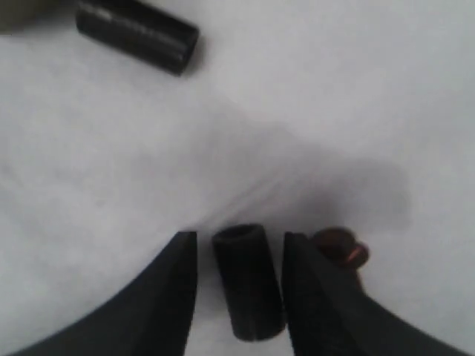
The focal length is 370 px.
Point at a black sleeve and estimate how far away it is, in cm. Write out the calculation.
Pixel: (249, 285)
Edges: (224, 289), (275, 276)
Span in the image = √((275 - 224)² + (289 - 276)²) = 53 px
Physical span ≈ 1.7 cm
Depth = focal length · physical span / span in the image = 370 · 1.7 / 53 = 11.9 cm
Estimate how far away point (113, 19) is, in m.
0.10
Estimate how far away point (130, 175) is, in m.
0.12
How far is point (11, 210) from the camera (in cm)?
11.5
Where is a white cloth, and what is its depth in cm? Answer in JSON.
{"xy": [297, 111], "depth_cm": 12.9}
